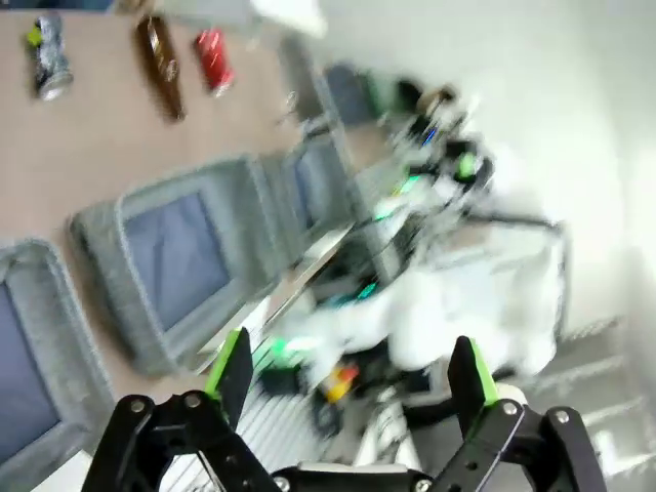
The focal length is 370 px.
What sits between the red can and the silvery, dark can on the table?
a brown bottle
Need depth of the spot at pixel [228, 194] from the camera.
roughly 1.9 feet
Tell me if the spot at pixel [608, 101] is farther away than the spot at pixel [128, 330]. True or false?
true
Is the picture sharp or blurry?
The picture is blurry, especially in the background.
Depth reading at the spot at pixel [350, 257]?
roughly 7.4 feet
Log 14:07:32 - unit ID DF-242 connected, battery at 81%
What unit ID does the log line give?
DF-242
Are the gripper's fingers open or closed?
The gripper is open, with its two fingers well apart.
How far does the camera sit from the red can located at [211, 58]?
roughly 2.1 feet
